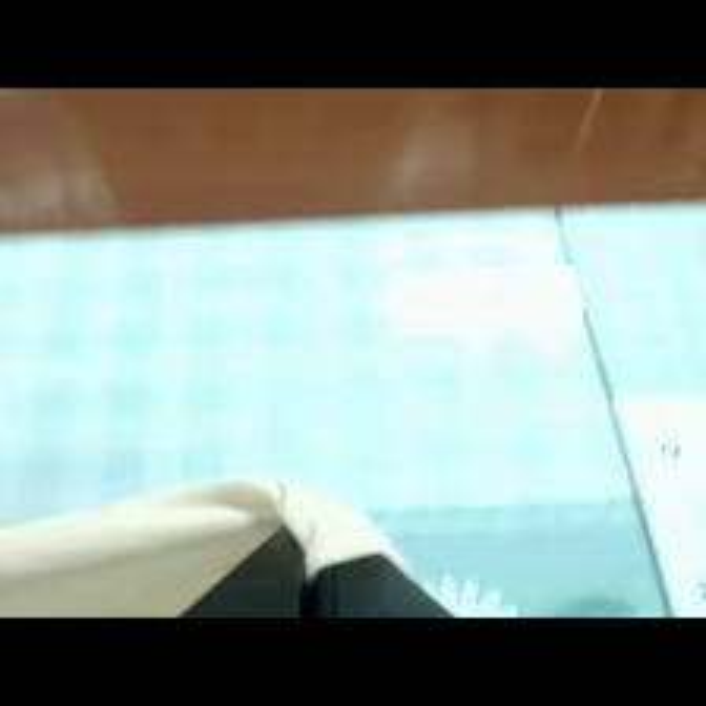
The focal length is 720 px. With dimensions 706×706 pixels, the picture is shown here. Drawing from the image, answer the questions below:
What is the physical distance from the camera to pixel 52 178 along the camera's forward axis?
904 millimetres

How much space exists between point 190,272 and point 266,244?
94mm

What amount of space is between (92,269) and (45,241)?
0.07 metres

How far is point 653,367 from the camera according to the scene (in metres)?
0.74

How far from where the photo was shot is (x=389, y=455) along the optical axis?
0.69m

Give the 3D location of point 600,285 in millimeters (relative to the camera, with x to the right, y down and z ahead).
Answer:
(322, -118, 792)

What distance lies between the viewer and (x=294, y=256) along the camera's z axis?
0.83m

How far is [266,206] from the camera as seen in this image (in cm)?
87.1

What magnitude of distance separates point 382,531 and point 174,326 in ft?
1.04

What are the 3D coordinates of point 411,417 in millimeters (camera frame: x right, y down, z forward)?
(104, 24, 714)

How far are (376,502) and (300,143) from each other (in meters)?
0.50

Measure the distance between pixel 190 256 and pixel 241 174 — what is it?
0.14m

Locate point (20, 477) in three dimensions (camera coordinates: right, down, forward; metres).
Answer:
(-0.274, 0.081, 0.695)

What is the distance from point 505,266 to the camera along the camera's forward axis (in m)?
0.81

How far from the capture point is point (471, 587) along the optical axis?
2.049ft

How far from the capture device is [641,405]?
718mm

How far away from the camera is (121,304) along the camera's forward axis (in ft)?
2.62

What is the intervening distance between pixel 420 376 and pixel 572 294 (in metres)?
0.20
